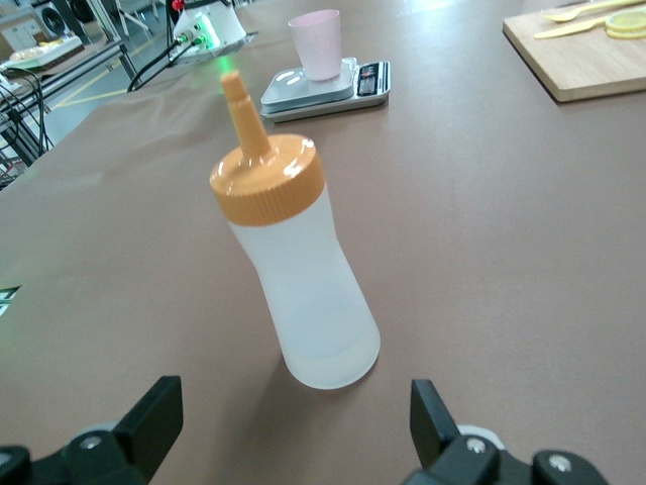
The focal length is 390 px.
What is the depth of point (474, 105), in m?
0.512
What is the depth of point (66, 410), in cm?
29.7
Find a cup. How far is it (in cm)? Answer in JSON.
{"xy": [315, 30], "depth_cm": 54.4}
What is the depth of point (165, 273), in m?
0.397
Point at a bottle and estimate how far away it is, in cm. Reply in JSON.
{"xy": [270, 189], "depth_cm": 16.4}
